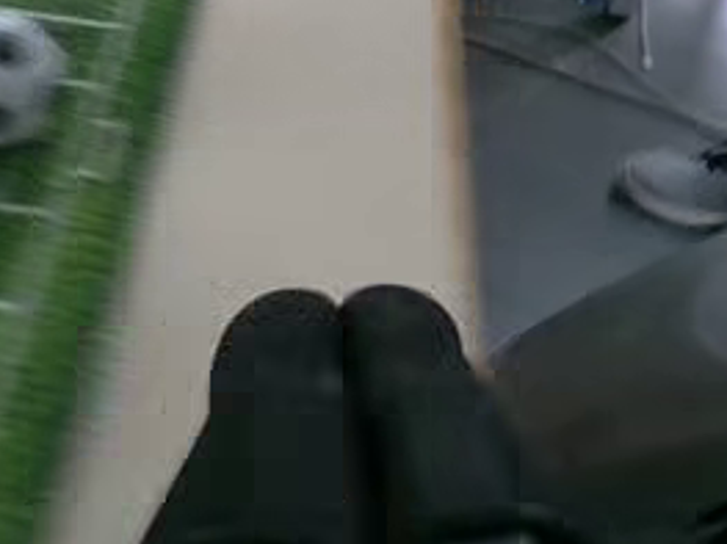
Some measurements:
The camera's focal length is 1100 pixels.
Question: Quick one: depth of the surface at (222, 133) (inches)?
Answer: Around 8 inches.

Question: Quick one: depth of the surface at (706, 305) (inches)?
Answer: Around 15 inches.

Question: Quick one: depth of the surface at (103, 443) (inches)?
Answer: Around 6 inches.

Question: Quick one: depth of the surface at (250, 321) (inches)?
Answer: Around 4 inches.

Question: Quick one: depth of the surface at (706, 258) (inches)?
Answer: Around 16 inches.

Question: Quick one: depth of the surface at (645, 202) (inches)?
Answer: Around 58 inches.

